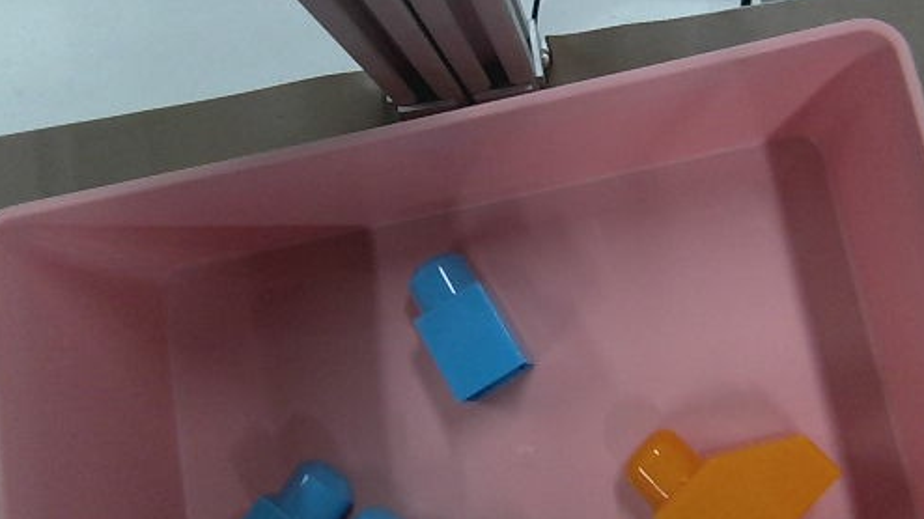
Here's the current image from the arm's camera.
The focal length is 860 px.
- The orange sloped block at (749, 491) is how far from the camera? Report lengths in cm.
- About 32.0 cm.
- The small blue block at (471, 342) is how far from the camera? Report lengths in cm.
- About 34.5 cm.
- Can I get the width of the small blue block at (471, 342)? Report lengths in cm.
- About 3.2 cm.
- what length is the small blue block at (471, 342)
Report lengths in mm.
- About 58 mm.
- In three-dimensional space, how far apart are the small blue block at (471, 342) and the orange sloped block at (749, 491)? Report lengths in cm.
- About 12.0 cm.
